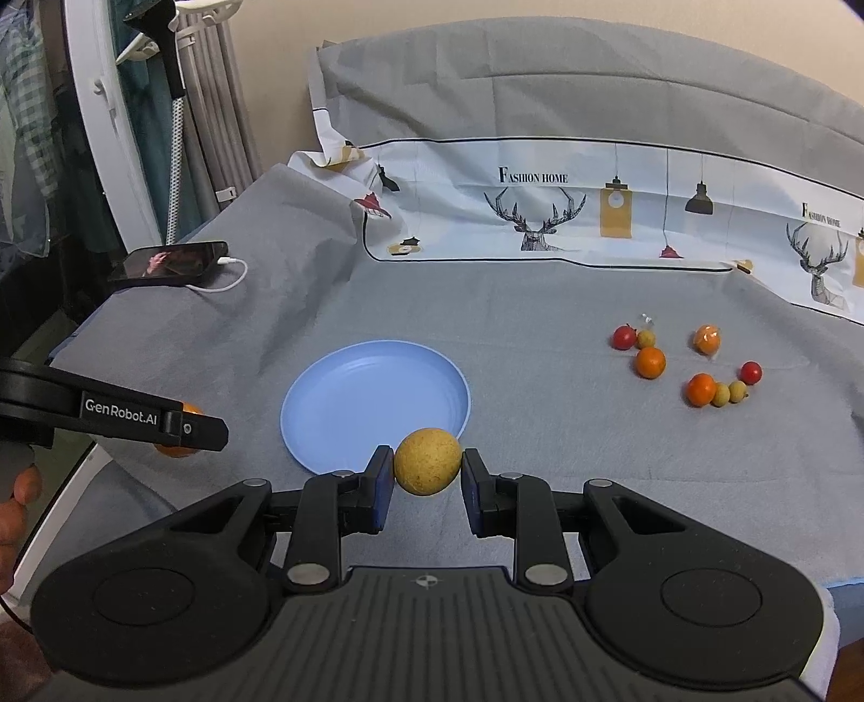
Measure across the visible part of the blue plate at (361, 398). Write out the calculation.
Physical size ≈ 19.9 cm
Edges: (282, 434), (459, 371)
Apparent size = √((459 - 282)² + (434 - 371)²) = 188 px
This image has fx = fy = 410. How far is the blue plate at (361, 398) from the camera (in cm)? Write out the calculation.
Depth = focal length × physical size / apparent size = 410 × 19.9 / 188 = 43.4 cm
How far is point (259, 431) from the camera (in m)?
0.41
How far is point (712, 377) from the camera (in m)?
0.42
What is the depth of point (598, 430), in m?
0.39
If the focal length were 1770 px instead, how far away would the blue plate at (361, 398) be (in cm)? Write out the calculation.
Depth = focal length × physical size / apparent size = 1770 × 19.9 / 188 = 187.4 cm
